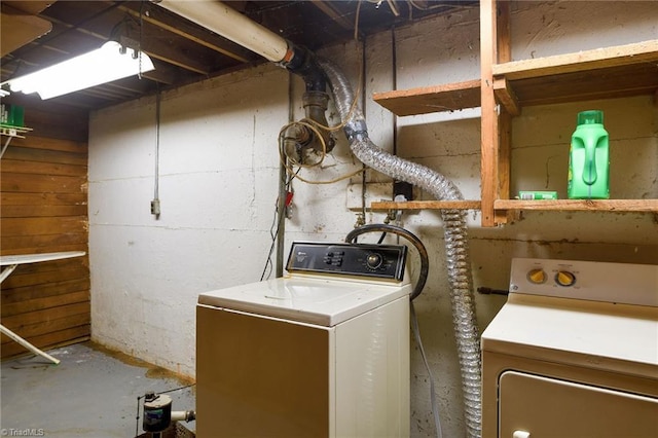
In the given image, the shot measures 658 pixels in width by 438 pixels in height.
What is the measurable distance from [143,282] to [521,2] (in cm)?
305

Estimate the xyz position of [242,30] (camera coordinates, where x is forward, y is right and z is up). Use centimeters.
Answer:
(171, -37, 81)

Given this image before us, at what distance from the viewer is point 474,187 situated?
5.72 feet

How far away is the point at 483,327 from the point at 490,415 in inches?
28.1

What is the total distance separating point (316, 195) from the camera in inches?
88.0

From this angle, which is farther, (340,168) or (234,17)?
(340,168)

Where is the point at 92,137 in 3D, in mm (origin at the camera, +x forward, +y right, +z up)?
(3609, -2153, 742)

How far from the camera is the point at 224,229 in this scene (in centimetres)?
261

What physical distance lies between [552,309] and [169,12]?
2150 mm

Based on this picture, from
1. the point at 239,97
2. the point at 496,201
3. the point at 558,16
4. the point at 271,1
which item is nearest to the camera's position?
the point at 496,201

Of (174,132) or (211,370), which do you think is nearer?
(211,370)

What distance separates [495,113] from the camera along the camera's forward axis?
1.32m

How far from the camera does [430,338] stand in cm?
186

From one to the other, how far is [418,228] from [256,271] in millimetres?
1086

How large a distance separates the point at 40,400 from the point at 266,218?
1.85 m

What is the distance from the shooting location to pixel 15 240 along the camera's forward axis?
322 centimetres

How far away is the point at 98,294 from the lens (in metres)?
3.58

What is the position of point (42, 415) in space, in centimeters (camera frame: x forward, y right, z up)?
(233, -168, -116)

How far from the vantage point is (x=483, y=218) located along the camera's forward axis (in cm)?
133

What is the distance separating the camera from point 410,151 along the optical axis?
75.1 inches

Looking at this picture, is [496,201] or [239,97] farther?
[239,97]

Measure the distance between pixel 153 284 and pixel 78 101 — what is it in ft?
5.70

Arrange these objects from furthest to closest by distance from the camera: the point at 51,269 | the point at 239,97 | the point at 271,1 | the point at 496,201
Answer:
the point at 51,269 > the point at 239,97 > the point at 271,1 > the point at 496,201
